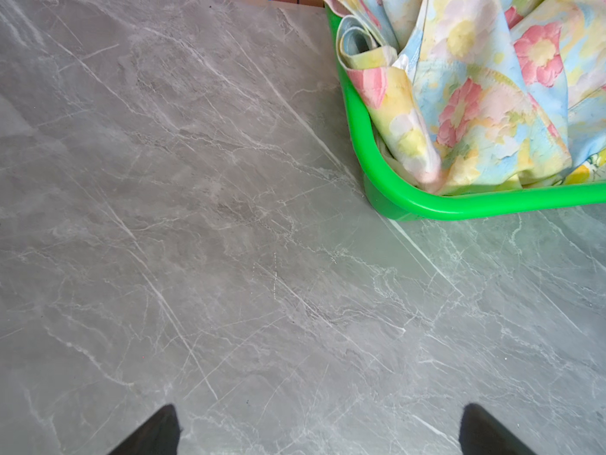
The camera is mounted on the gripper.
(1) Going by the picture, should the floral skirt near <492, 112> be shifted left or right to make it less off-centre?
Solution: left
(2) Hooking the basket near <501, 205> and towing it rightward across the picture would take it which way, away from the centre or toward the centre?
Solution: away from the centre
